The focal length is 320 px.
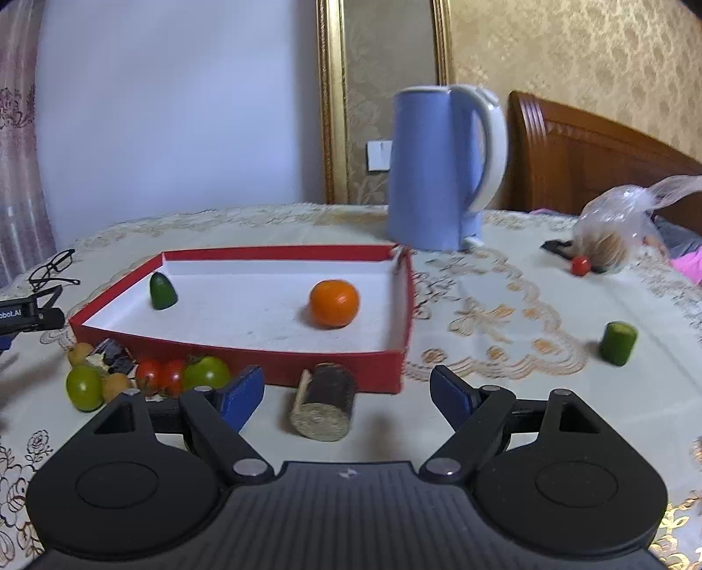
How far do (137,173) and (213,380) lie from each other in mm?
1111

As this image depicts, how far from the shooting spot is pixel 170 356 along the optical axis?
21.2cm

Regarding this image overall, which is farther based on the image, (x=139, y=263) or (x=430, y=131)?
(x=139, y=263)

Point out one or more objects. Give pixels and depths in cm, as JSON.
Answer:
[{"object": "blue kettle", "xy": [439, 171], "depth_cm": 40.0}, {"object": "green cucumber chunk", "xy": [617, 342], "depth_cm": 19.4}, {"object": "plastic bag", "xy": [623, 224], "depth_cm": 30.2}, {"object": "small red tomato", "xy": [580, 265], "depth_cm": 34.4}, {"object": "red box", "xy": [246, 353], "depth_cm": 20.0}]

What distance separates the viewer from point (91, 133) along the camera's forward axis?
2.768ft

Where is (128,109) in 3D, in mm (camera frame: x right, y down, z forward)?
(-771, -646, 837)

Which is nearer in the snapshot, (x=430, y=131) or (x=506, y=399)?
(x=506, y=399)

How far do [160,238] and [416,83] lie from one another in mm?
822

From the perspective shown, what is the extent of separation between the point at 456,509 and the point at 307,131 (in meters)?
1.074

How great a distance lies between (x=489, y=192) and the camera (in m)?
0.375

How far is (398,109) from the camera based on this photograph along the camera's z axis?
0.412 m

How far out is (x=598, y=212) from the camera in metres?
0.319

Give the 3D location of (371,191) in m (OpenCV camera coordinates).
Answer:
(0.076, -0.305, 0.965)

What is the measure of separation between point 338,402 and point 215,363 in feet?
0.277

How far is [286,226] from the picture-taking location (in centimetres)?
58.4

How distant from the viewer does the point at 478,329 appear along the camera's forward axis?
0.873 ft

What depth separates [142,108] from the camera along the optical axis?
2.775 ft

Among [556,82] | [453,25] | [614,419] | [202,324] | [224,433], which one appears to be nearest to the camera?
[224,433]
